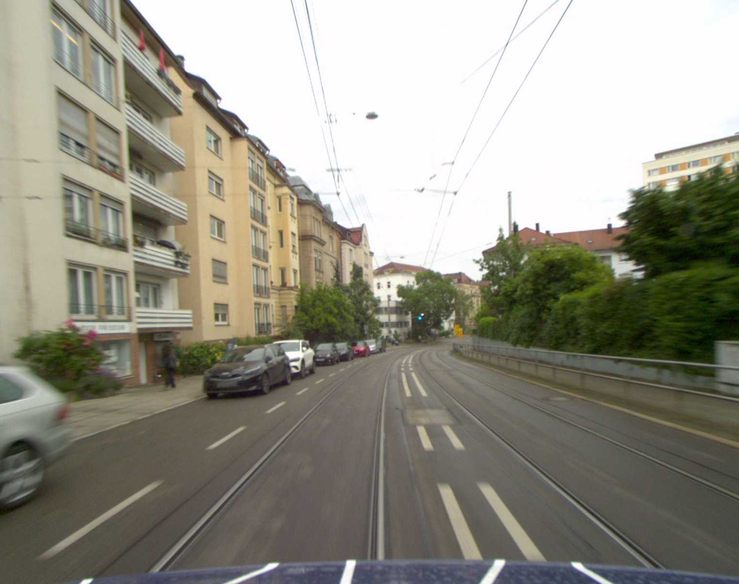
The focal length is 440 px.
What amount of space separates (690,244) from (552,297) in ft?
33.9

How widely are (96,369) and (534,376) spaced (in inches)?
562

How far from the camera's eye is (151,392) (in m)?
14.2

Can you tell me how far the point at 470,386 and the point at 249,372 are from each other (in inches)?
261

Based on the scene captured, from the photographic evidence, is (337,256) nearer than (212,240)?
No

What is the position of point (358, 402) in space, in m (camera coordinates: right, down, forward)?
(-0.30, 2.77, 10.73)

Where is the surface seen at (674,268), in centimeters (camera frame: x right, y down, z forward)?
(751, -53, 1138)

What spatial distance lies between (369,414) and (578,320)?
39.8 feet

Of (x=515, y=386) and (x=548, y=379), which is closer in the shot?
(x=515, y=386)

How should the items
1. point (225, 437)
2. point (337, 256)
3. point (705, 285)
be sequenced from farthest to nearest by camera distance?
point (337, 256)
point (705, 285)
point (225, 437)

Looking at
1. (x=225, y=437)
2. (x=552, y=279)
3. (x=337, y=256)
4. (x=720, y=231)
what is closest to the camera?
(x=225, y=437)

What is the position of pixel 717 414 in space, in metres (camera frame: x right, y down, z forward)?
(6.13, 2.19, 7.87)

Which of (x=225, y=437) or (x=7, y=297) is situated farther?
(x=7, y=297)

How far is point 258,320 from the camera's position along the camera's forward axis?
32.5 m

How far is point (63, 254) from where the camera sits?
45.5ft

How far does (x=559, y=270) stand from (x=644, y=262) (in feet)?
26.9

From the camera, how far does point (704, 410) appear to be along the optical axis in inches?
324

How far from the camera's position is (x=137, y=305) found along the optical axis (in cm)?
2016

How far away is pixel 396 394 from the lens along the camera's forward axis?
38.5 ft

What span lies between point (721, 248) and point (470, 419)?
8.00 meters

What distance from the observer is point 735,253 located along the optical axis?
1069 centimetres

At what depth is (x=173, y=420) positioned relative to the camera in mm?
9424

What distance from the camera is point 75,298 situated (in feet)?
48.2
